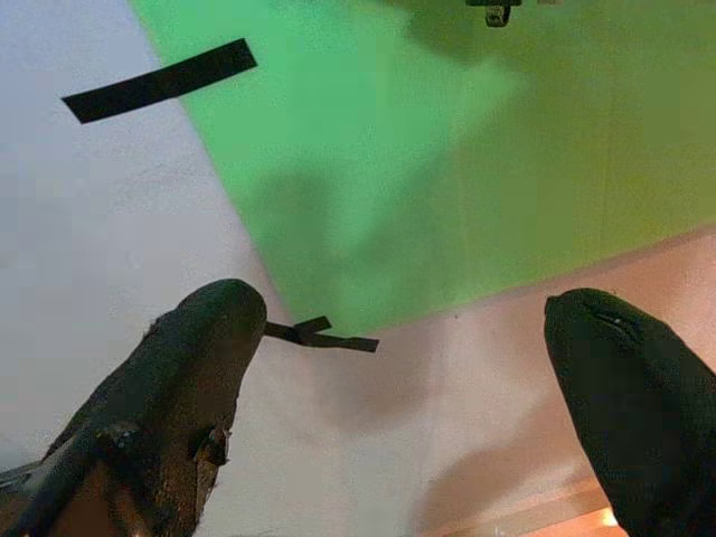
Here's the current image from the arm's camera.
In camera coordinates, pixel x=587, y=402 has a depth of 8.2 centimeters.
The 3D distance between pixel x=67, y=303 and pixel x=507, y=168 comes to 34.2 centimeters.
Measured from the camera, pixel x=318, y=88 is 28.2 centimeters away.
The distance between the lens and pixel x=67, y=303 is 34.3 centimeters.
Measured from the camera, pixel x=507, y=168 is 33.0 centimeters away.
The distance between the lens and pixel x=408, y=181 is 32.7 centimeters.
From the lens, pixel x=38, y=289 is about 33.2 centimeters away.
